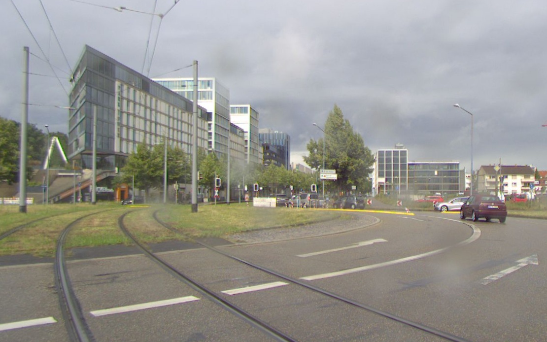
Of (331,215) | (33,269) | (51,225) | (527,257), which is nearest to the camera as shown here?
(33,269)

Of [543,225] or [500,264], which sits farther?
[543,225]

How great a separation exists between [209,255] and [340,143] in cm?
6290

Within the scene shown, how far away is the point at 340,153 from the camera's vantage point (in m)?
70.2

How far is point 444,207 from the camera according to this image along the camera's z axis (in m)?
44.7

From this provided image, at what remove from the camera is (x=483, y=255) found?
10362mm

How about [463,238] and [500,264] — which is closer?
[500,264]

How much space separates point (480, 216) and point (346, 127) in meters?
49.9

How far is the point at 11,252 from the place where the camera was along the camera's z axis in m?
10.9

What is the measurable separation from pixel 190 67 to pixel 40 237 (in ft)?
58.2

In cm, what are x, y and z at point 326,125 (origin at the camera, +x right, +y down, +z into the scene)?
(827, -665, 7345)

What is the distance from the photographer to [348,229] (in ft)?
54.5

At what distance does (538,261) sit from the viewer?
9.46 metres

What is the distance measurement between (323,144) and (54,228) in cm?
5762

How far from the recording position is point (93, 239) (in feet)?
41.0

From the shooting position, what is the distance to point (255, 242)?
42.3 feet

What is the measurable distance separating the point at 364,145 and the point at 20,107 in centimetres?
5405

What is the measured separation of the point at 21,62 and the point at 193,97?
8910 mm

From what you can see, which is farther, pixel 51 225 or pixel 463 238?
pixel 51 225

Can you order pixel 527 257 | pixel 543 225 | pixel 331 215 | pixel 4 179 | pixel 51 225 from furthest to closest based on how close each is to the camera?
pixel 4 179, pixel 543 225, pixel 331 215, pixel 51 225, pixel 527 257

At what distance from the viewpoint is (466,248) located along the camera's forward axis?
1134 centimetres

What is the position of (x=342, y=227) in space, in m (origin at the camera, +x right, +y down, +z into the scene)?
(2.44, 1.91, 16.71)

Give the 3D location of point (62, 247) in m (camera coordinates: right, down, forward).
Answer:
(-4.75, 1.68, 11.75)
